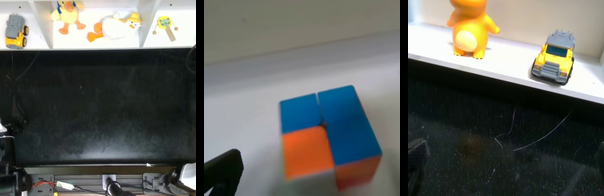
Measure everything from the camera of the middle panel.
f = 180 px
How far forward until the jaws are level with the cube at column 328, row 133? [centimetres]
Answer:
0.9 cm
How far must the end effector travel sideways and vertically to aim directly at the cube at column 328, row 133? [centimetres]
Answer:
Right by 0.0 cm, up by 0.7 cm
